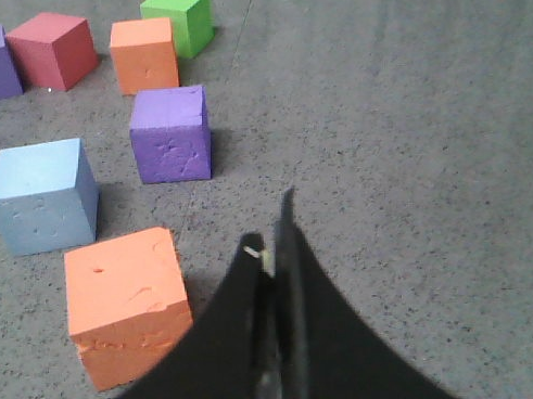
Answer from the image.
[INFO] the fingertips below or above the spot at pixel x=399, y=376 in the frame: above
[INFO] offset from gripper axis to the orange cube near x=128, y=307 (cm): 7.7 left, 12.3 down
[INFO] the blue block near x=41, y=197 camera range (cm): 37.5
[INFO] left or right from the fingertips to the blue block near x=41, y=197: left
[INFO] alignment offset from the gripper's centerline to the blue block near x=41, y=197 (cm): 16.0 left, 10.8 down
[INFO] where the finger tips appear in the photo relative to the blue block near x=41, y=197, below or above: below
